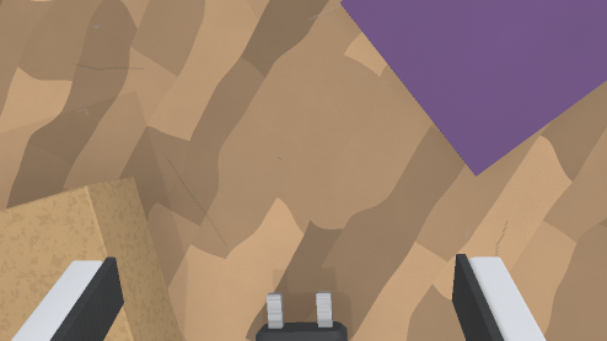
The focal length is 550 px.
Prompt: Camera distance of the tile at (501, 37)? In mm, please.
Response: 227 millimeters.

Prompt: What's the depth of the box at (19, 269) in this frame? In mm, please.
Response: About 222 millimeters from the camera.

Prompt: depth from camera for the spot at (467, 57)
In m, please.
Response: 0.230 meters.

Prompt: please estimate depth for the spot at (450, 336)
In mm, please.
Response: The depth is 243 millimeters.

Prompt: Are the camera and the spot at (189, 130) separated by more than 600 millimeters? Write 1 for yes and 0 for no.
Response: 0

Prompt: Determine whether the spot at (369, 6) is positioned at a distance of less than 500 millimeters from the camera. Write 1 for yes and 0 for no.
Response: 1

